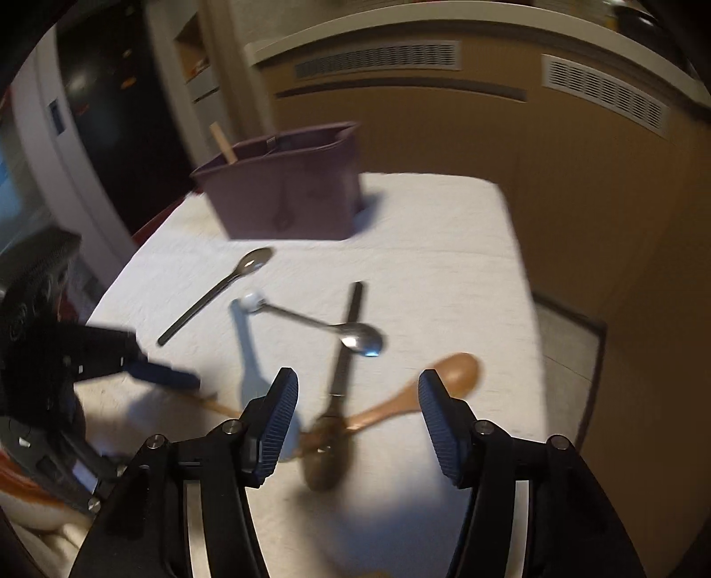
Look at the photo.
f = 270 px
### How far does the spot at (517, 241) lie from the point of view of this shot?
Around 662 millimeters.

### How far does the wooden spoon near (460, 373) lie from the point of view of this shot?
Around 162 millimeters.

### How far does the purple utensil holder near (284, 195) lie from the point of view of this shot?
Around 253 millimeters.

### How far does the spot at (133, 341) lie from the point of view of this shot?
Around 157 millimeters.

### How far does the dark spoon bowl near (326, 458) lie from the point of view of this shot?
Around 151 millimeters.

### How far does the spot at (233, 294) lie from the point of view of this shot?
Around 260 millimeters.

